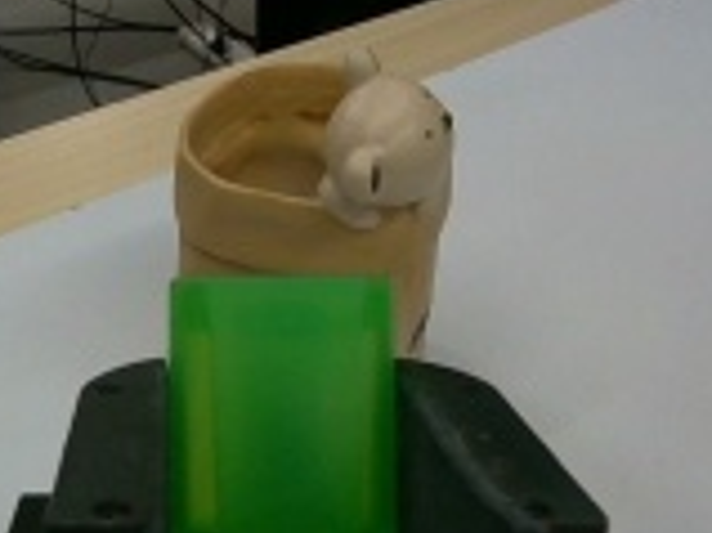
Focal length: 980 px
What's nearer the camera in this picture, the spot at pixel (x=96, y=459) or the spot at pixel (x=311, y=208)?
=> the spot at pixel (x=96, y=459)
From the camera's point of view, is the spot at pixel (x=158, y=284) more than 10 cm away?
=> yep
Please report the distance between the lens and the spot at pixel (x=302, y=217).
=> 21.5 cm
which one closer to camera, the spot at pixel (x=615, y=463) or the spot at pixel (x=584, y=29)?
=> the spot at pixel (x=615, y=463)
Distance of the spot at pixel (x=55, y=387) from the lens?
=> 27.6 cm
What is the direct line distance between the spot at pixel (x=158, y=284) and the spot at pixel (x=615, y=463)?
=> 15.2 cm
